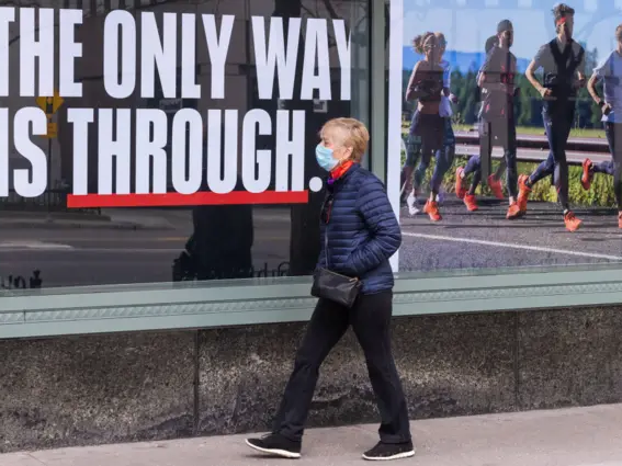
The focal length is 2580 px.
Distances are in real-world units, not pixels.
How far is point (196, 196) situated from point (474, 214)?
7.54ft

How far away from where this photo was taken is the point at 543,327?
15.7 meters

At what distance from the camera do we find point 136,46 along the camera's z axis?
45.1 feet

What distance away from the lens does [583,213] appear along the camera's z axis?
53.7ft

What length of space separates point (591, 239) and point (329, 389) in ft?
8.44

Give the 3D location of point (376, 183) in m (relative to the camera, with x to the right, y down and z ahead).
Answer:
(0.32, -0.24, 12.70)

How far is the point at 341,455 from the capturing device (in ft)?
44.1

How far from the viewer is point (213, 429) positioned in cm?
1411

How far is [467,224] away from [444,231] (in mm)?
221

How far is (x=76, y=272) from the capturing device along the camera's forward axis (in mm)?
13486

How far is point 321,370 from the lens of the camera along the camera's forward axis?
575 inches

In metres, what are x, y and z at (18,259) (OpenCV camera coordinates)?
(-1.50, 0.13, 13.20)

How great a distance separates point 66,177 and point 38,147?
255mm

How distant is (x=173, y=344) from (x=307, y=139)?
5.06 feet

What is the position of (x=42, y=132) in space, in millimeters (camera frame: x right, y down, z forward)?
(-1383, -519, 13282)

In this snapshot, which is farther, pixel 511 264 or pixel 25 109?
pixel 511 264

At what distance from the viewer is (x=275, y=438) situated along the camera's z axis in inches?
513

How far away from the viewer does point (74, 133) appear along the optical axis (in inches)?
530

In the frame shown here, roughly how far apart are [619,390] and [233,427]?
3.08 m

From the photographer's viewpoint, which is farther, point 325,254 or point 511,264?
point 511,264

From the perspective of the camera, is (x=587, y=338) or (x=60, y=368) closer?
(x=60, y=368)
